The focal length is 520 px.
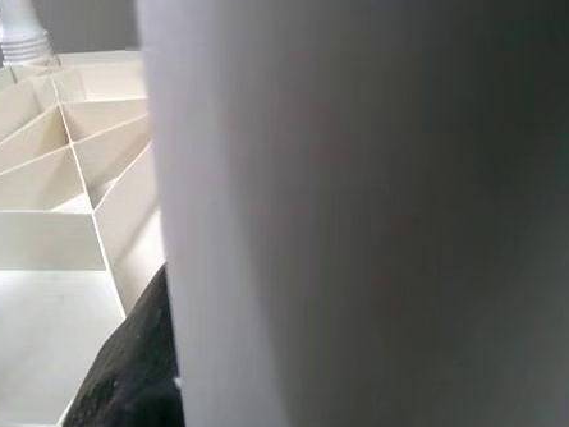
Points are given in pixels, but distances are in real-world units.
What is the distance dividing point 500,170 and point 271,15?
0.082 ft

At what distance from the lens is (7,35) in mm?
490

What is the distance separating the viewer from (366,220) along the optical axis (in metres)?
0.050

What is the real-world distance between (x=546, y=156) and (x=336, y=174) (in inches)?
0.75

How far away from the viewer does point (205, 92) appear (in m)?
0.048

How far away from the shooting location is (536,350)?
0.187 feet

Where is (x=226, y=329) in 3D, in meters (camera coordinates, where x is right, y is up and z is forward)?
(-0.006, -0.013, 0.059)

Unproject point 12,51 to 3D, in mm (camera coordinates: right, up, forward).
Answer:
(-259, 154, 485)

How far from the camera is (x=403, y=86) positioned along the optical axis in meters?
0.045

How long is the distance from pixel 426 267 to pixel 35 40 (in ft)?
1.767

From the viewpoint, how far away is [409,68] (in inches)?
1.73

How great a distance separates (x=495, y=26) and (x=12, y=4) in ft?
1.827

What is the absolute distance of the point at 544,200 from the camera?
0.158ft

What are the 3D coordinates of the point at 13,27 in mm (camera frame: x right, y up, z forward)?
(-262, 180, 492)

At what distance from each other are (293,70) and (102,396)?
4.6cm

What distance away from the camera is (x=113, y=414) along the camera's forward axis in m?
0.062

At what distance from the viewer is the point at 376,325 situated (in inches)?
2.17
